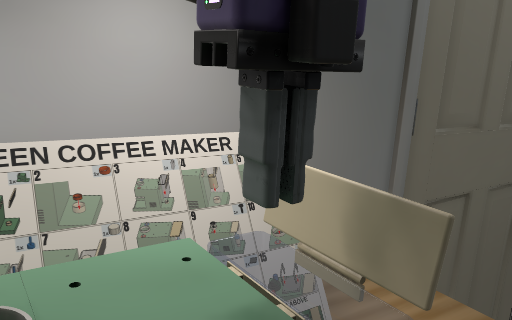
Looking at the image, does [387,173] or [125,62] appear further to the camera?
[387,173]

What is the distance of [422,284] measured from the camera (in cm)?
27.0

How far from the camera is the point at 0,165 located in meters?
0.432

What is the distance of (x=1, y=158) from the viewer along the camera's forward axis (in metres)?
0.435

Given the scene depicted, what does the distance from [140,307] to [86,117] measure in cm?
43.3

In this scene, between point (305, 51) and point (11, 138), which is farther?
point (11, 138)

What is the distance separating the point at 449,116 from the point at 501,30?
11.67 inches

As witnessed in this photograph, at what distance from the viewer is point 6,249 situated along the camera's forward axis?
16.28 inches

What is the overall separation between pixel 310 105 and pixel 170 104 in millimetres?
460

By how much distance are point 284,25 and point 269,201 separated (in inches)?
4.09

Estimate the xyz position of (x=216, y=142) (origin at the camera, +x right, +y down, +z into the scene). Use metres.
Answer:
(-0.051, -0.023, 0.570)

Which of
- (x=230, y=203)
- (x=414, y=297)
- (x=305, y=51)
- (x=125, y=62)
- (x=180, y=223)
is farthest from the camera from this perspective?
(x=125, y=62)

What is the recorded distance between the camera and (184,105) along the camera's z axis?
0.709 metres

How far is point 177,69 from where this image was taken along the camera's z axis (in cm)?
68.9

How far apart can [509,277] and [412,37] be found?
110.1 centimetres

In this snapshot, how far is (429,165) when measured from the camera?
3.774 feet

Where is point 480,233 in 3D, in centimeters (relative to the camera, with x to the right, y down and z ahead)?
(72.7, 23.8, 142.0)

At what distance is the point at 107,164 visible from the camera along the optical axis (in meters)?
0.488

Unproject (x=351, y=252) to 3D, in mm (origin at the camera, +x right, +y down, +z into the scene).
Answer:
(69, 67, 316)

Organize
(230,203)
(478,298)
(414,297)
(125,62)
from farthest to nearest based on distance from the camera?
(478,298)
(125,62)
(230,203)
(414,297)

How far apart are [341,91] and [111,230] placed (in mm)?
589

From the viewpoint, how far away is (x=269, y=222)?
15.50 inches

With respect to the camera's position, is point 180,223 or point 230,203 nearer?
point 180,223
